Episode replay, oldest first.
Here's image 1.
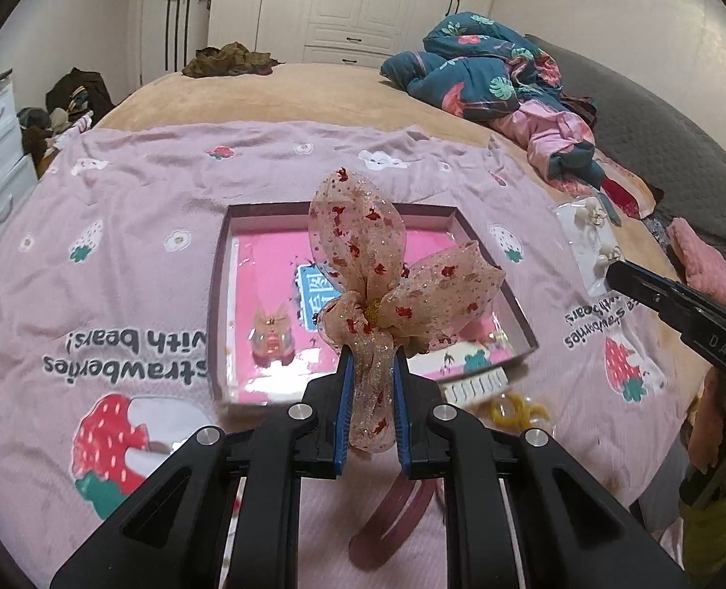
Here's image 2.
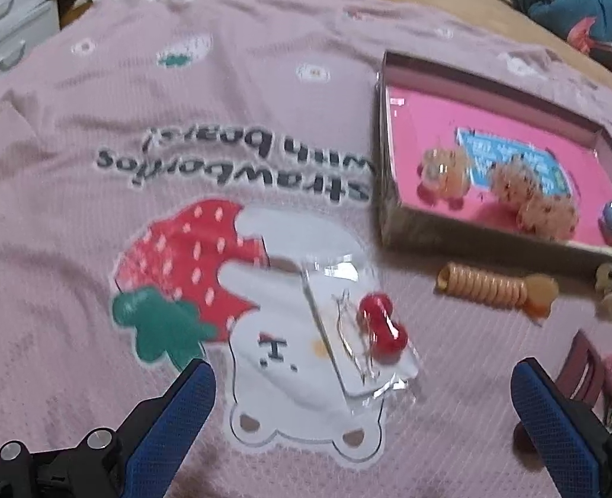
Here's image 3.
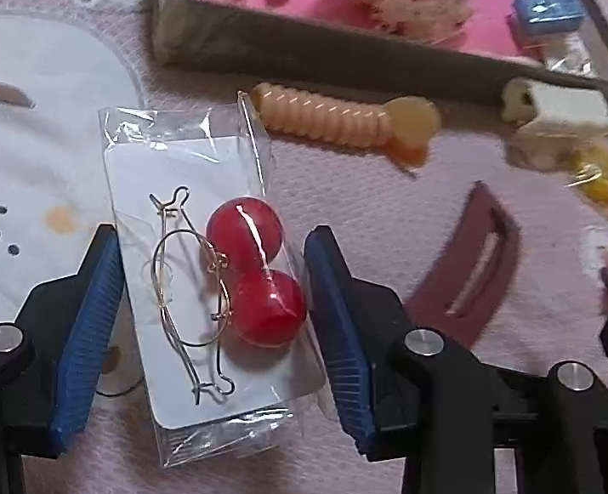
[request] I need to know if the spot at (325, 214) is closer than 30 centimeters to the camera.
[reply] yes
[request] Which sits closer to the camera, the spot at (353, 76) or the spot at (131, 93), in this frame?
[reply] the spot at (131, 93)
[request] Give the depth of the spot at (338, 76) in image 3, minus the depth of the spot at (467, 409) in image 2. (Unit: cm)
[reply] 5.6 centimeters
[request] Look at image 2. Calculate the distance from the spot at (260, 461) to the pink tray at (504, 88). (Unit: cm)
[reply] roughly 41.4 centimeters
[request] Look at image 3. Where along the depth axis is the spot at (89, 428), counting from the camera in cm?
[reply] roughly 13.6 centimeters
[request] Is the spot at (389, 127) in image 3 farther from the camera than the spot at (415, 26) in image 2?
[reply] no
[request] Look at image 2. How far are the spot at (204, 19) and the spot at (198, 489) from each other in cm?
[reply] roughly 49.6 centimeters
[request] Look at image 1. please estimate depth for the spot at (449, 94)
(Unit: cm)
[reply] roughly 92.3 centimeters
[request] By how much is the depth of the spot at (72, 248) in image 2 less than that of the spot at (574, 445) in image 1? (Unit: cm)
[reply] 3.1 centimeters
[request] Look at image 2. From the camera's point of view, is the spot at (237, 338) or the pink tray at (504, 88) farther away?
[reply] the pink tray at (504, 88)
